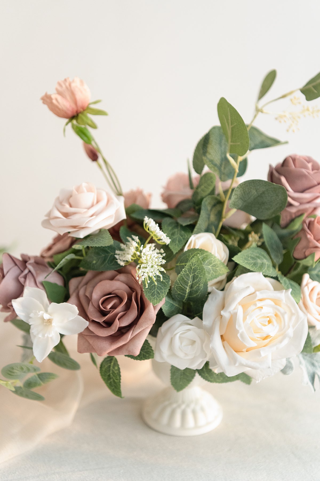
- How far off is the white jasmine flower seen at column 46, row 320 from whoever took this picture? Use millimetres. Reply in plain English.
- Roughly 618 mm from the viewpoint.
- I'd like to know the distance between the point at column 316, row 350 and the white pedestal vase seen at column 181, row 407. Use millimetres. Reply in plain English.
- Close to 178 mm.
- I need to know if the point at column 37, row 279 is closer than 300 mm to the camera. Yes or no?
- No
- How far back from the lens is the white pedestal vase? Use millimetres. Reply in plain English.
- Approximately 744 mm.
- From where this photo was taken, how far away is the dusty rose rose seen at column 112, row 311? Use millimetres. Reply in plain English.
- Somewhere near 614 mm.
